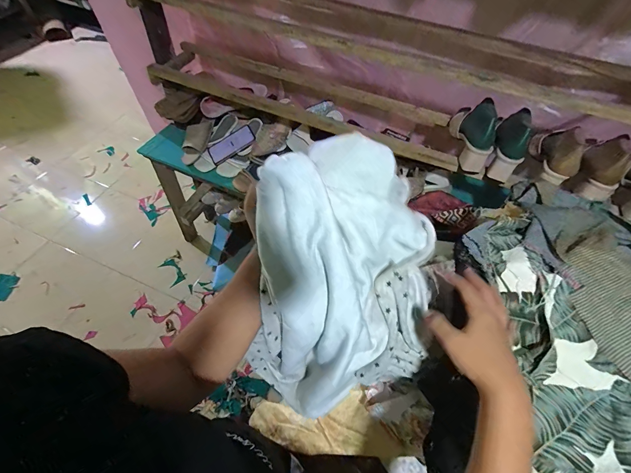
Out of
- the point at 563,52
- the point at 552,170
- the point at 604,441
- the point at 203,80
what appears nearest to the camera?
the point at 604,441

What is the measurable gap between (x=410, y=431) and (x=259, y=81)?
3.517 feet

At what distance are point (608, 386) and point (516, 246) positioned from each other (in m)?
0.208

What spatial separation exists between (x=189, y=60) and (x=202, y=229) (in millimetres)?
827

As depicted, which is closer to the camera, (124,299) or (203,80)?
(203,80)

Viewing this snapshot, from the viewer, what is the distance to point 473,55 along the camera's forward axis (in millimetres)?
858

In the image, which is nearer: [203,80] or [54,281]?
[203,80]

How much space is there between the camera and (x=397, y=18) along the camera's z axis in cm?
79.6

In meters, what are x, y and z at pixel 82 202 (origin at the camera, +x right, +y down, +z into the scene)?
(-1.414, -0.209, 1.855)

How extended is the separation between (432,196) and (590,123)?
446mm

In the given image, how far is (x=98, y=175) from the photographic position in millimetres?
1983

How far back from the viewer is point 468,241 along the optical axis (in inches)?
18.05

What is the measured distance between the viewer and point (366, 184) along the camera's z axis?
0.256m

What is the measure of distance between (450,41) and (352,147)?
816 mm

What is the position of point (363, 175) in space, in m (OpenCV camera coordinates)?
(0.041, -0.051, 0.256)

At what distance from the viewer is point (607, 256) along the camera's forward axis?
458 mm

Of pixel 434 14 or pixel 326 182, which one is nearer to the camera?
pixel 326 182

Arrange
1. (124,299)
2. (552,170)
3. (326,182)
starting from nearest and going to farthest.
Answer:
(326,182) < (552,170) < (124,299)

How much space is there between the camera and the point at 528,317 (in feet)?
1.394

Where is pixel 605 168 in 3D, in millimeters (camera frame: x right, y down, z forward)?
(608, -142, 640)

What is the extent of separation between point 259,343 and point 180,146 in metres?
0.920

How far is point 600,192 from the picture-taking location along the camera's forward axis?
66.6 cm

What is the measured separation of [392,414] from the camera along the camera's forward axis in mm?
521
